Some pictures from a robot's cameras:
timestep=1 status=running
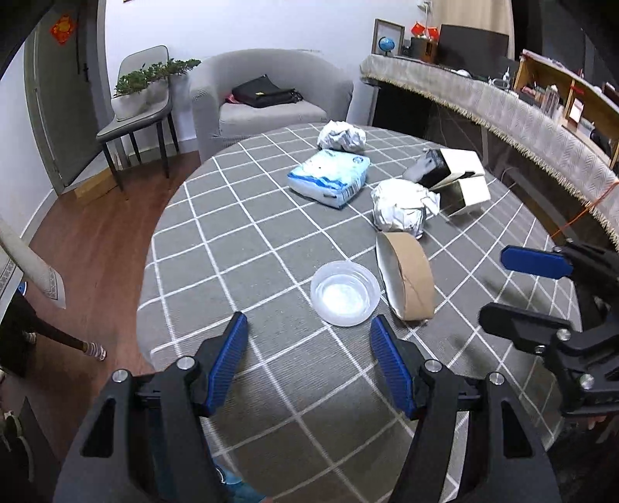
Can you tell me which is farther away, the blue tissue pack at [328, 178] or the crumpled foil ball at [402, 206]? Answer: blue tissue pack
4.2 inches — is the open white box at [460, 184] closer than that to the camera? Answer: nope
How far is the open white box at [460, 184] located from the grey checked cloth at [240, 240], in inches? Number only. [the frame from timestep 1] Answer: 8
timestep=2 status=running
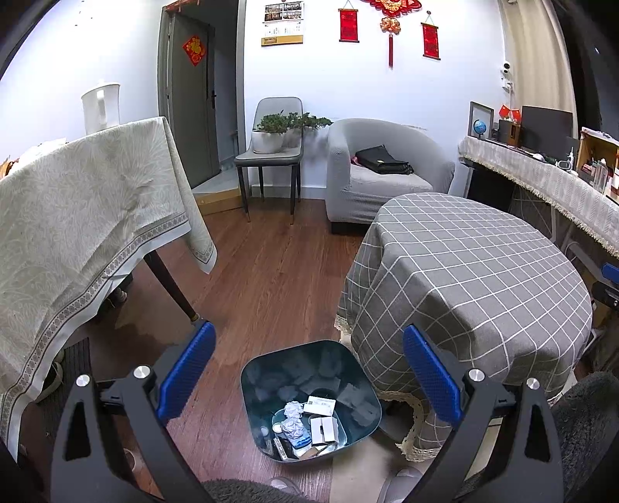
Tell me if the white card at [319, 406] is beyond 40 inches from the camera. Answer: nope
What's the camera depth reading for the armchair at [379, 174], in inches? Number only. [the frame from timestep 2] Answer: 49
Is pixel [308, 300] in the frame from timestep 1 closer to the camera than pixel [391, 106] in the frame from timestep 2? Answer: yep
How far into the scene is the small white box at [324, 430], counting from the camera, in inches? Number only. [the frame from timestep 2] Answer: 19
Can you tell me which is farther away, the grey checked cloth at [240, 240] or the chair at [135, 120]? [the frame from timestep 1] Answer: chair
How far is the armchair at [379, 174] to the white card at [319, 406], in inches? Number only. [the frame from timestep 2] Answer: 47
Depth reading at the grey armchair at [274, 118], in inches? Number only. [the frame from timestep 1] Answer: 35
